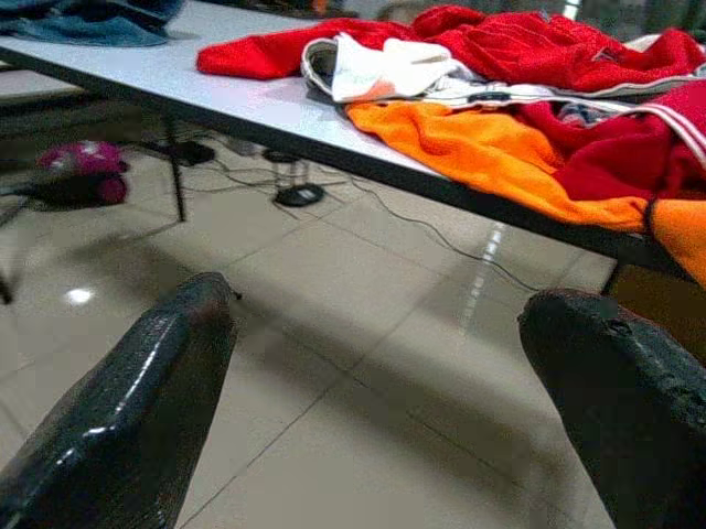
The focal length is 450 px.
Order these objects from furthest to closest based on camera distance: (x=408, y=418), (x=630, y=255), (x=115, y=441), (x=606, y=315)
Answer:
(x=408, y=418) > (x=630, y=255) > (x=606, y=315) > (x=115, y=441)

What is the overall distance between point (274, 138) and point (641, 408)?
0.33 meters

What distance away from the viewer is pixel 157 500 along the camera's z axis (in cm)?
6.5

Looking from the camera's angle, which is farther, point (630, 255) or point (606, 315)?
point (630, 255)

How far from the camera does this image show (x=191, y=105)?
15.22 inches

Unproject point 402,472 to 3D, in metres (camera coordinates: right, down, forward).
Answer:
(0.091, 0.411, 0.864)

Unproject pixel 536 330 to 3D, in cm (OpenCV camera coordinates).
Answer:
(3.9, 1.5, 9.6)

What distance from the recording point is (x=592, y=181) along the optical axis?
0.869ft

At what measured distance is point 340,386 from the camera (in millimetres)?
1028

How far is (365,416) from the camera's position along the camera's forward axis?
37.94 inches

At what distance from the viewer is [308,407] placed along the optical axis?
3.181ft

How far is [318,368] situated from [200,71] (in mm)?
751

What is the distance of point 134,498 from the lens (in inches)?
2.37

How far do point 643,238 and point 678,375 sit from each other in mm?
224

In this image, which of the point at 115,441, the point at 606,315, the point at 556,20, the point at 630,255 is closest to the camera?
the point at 115,441

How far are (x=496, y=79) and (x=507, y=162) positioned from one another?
0.624ft

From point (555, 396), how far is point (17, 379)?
46.29 inches

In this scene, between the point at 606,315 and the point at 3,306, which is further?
the point at 3,306

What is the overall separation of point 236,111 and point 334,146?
0.11m

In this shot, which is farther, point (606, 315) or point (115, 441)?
point (606, 315)

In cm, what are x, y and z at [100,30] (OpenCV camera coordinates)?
(-32.3, -29.2, 56.3)

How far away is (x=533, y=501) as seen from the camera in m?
0.84

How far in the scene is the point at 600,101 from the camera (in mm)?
369
